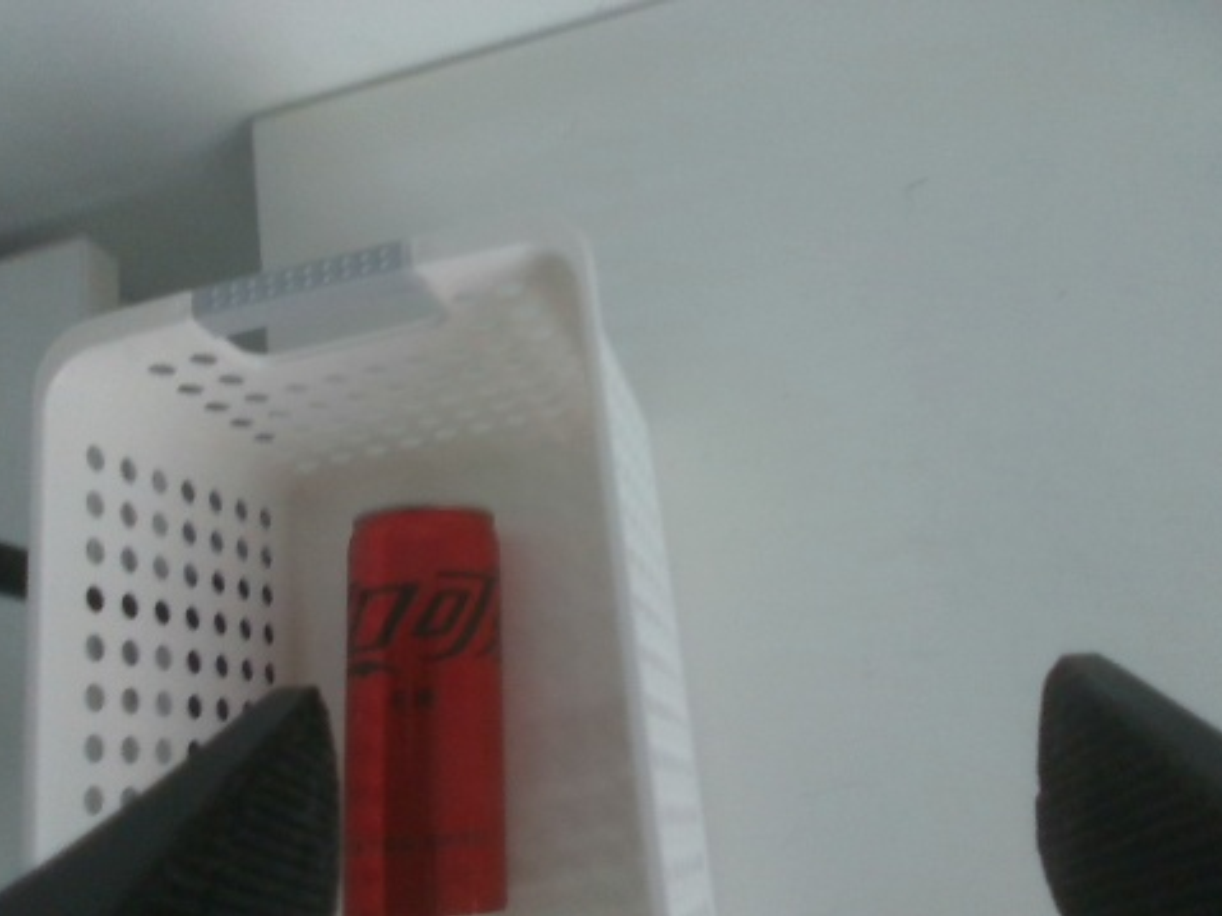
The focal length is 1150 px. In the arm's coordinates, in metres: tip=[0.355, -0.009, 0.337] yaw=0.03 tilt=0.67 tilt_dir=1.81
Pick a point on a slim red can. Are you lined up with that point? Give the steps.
Slim red can: at (422, 702)
Spot straight below the gripper: (834, 790)
Error right in the picture ≈ -0.134 m
Error up in the picture ≈ 0.032 m
Picture right, in the arm's axes = (cos(yaw), sin(yaw)) = (cos(0.03), sin(0.03)) = (1.000, 0.030)
Picture up, in the arm's axes = (-sin(yaw), cos(yaw)) = (-0.030, 1.000)
Move = error right · picture right + error up · picture up = -0.134 · (1.000, 0.030) + 0.032 · (-0.030, 1.000) = (-0.135, 0.028) m
Target = tip + move = (0.355, -0.009) + (-0.135, 0.028) = (0.220, 0.019) m
Length of the move = √((-0.135)² + 0.028²) = 0.138 m
Lined up (within 0.02 m)? 0.138 ≥ 0.02, so no
